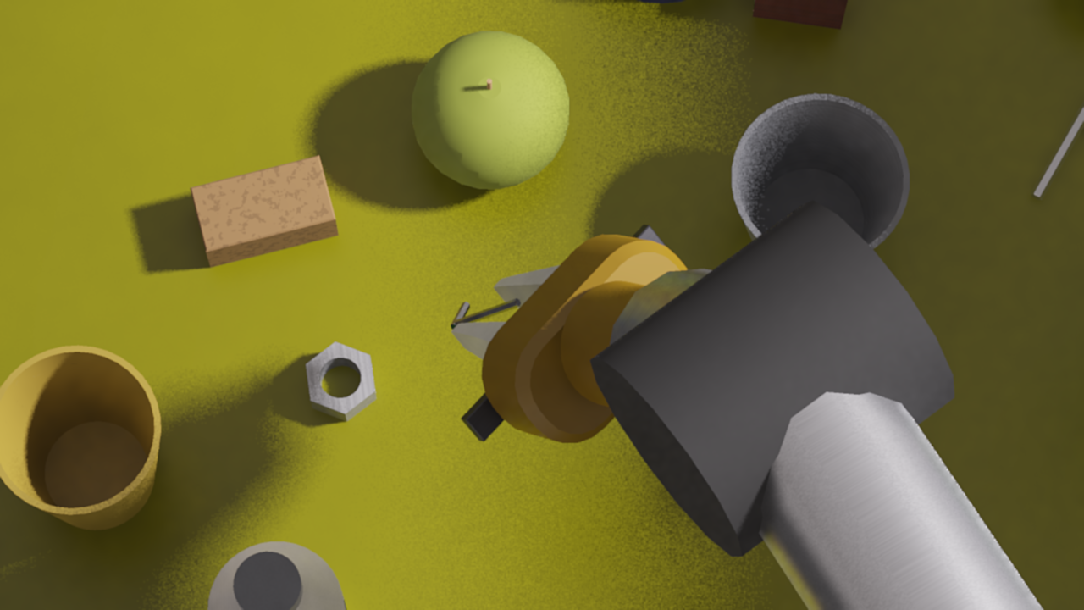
**Question:** Compared with the point at (684, 487), is the box seen at (264, 211) closer to the camera? (Y/N)
**Answer:** N

**Question:** Tell me how far into the scene the nut seen at (334, 360) sits, measured from the camera. Tell me briefly.
**Answer:** Roughly 1.86 m.

**Question:** What distance is there between the box seen at (264, 211) and the cup seen at (80, 435)? Tell me briefly.
**Answer:** It's about 0.14 m.

**Question:** Is the point at (904, 533) further back in the scene than the point at (885, 134)? (Y/N)
**Answer:** N

**Question:** Which one is less deep in the scene, the hex key seen at (483, 313) or the point at (772, 297)? Tell me briefly.
**Answer:** The point at (772, 297).

